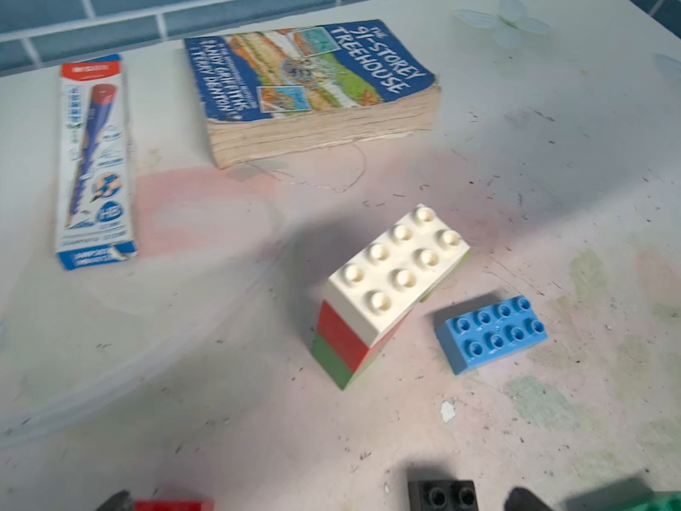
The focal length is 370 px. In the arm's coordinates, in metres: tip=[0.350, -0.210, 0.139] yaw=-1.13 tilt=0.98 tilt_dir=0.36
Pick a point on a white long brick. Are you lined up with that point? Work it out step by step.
White long brick: pixel (398, 266)
Going straight down, the gripper lands at: (291, 500)
Error right in the image ≈ 0.039 m
Error up in the image ≈ 0.085 m
Image right, in the arm's axes = (cos(yaw), sin(yaw)) = (cos(-1.13), sin(-1.13)) = (0.427, -0.904)
Image up, in the arm's axes = (-sin(yaw), cos(yaw)) = (0.904, 0.427)
Move = error right · image right + error up · image up = 0.039 · (0.427, -0.904) + 0.085 · (0.904, 0.427) = (0.093, 0.001) m
New position = tip + move = (0.350, -0.210) + (0.093, 0.001) = (0.443, -0.209) m
Distance to move = √(0.093² + 0.001²) = 0.093 m
Lined up (within 0.02 m)? 0.093 ≥ 0.02, so no
